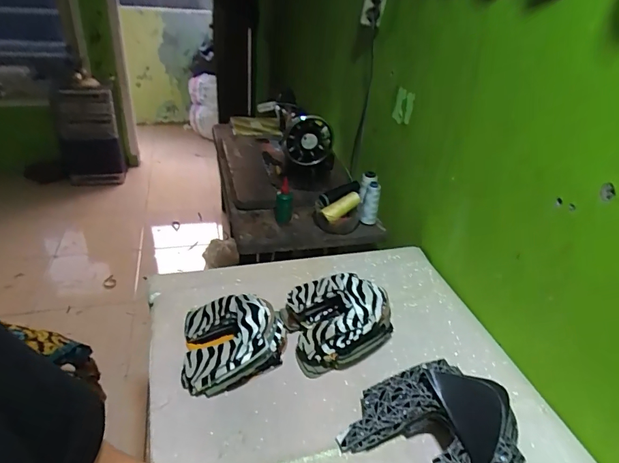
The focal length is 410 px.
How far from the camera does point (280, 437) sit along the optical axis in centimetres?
58.6

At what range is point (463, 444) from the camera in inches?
20.19

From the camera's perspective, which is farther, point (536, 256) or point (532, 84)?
point (532, 84)

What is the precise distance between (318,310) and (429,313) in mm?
236

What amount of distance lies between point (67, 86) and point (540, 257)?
2439mm

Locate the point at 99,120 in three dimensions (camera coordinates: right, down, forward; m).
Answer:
(-1.134, -0.597, 2.236)

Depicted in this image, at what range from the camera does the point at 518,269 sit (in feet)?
2.298

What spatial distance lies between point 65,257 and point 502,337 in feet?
6.499

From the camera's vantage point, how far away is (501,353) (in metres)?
0.737

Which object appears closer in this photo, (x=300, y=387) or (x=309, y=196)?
(x=300, y=387)

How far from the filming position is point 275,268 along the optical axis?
0.912m

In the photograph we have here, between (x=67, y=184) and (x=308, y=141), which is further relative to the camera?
(x=67, y=184)

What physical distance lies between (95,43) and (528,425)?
2.522 metres

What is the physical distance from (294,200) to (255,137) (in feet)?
1.446

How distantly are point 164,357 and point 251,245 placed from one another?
1.276 feet

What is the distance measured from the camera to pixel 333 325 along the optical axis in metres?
0.679

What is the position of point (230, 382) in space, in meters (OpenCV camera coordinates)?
(-0.121, 0.232, 0.633)

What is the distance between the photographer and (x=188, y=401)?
2.015ft

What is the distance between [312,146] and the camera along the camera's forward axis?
43.33 inches

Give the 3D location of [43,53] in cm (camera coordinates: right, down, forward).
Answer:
(-143.0, -95.7, 222.8)

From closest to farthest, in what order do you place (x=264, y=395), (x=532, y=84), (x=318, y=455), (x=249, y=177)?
1. (x=318, y=455)
2. (x=264, y=395)
3. (x=532, y=84)
4. (x=249, y=177)

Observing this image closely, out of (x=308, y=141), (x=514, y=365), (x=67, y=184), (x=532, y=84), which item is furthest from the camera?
(x=67, y=184)

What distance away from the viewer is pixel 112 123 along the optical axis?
7.380 ft
